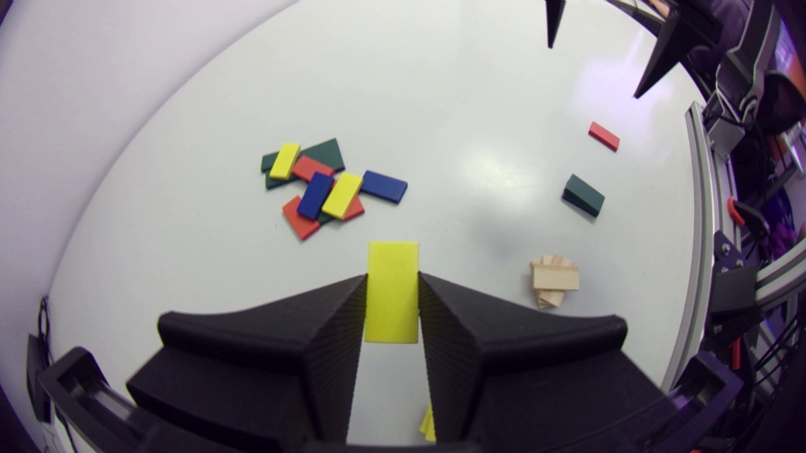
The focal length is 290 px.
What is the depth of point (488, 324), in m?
0.060
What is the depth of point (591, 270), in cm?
19.9
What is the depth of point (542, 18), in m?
0.413
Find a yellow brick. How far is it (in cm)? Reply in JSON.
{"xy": [391, 301], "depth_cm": 12.7}
